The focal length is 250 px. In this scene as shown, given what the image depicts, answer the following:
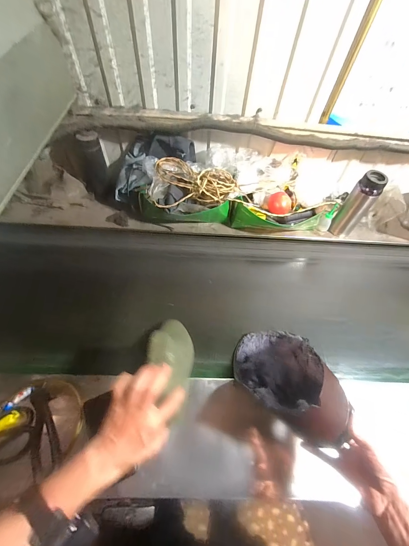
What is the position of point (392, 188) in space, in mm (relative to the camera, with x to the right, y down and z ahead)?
(683, -306, 896)

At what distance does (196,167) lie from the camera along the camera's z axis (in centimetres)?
83.5

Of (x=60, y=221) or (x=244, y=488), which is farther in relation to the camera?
(x=60, y=221)

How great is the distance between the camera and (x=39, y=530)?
27.7cm

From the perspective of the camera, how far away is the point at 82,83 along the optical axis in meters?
0.69

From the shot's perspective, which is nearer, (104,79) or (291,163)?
(104,79)

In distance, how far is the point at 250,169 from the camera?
0.83 metres

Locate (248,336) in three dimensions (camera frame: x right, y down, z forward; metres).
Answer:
(0.123, 0.178, 0.688)

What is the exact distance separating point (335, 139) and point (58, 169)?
3.185 ft

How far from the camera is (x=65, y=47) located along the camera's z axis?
61.6cm

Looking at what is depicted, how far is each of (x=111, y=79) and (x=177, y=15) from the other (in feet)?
0.74

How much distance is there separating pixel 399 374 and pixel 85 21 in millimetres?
1206

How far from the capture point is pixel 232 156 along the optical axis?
823 mm

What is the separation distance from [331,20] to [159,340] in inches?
32.49

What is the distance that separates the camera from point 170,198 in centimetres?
78.2

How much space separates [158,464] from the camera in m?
0.50

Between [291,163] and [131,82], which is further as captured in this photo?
[291,163]

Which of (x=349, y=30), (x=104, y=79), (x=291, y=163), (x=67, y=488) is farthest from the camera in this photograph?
(x=291, y=163)

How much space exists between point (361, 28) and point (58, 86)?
711mm

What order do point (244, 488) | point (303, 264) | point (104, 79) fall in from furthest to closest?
point (303, 264) > point (104, 79) > point (244, 488)

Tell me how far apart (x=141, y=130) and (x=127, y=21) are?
23.2 cm

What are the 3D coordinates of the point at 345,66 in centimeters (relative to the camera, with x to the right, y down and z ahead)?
(37.3, -54.4, 65.3)

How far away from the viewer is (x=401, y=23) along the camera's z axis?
0.59m
